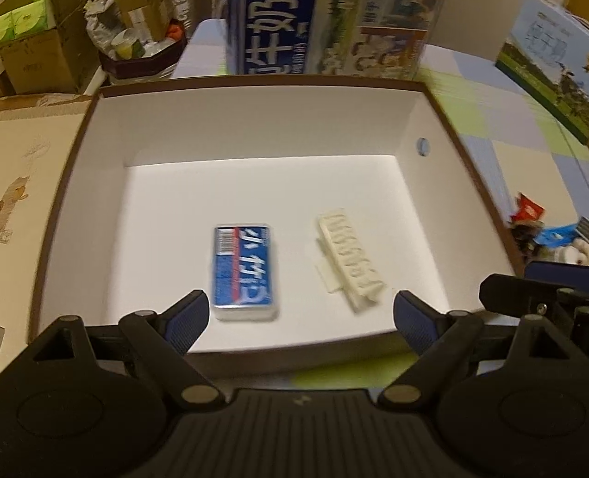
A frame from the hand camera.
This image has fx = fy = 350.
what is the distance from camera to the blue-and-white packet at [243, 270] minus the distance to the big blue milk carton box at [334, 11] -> -0.05 m
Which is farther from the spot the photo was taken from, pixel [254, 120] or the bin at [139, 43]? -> The bin at [139, 43]
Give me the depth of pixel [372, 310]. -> 0.32 m
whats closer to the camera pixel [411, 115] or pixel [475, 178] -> Pixel [475, 178]
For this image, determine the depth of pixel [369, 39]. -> 0.40 m
